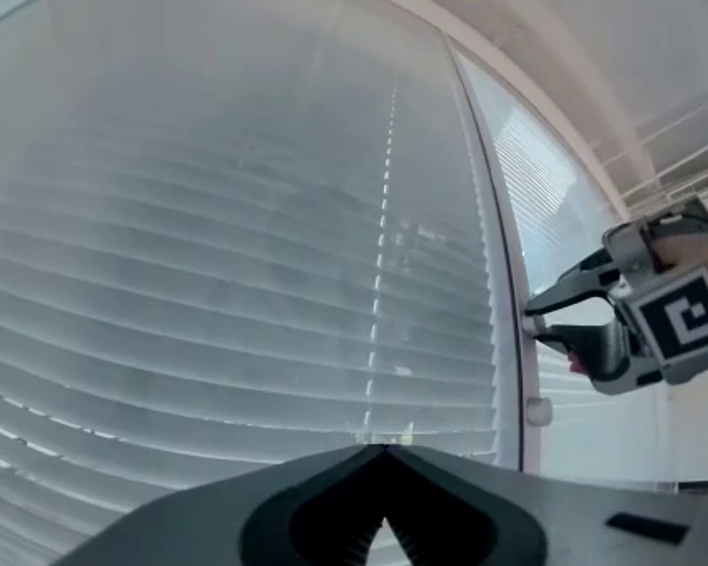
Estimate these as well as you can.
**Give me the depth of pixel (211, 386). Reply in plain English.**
Roughly 5.7 inches.

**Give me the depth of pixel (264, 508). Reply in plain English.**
Roughly 1.9 inches.

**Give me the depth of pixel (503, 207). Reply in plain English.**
Roughly 12.2 inches.

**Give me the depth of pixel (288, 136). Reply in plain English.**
Roughly 9.5 inches.

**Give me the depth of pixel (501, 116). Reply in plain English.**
Roughly 21.3 inches.

